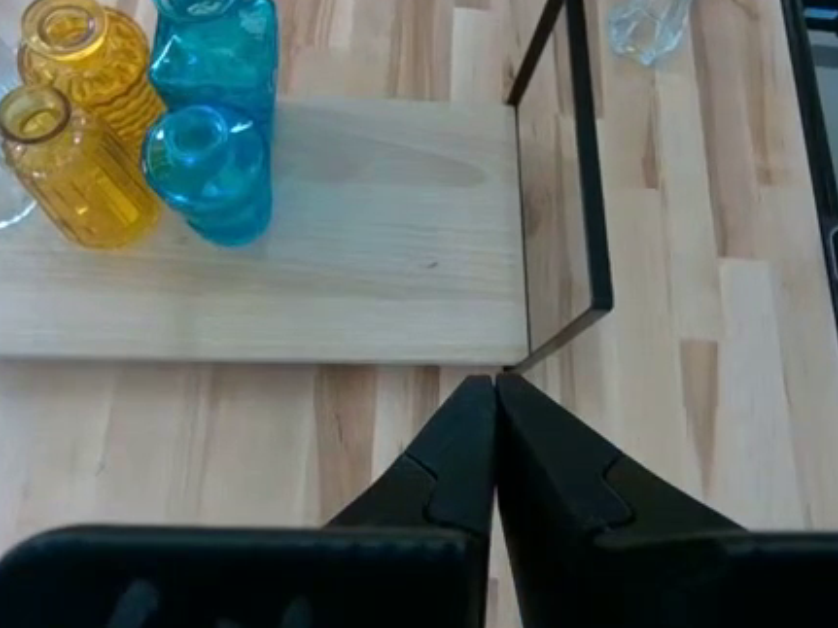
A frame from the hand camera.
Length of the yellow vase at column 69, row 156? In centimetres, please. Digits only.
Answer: 11.1
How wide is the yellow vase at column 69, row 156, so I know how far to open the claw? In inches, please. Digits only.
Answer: 2.2
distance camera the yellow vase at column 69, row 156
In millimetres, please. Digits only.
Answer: 329
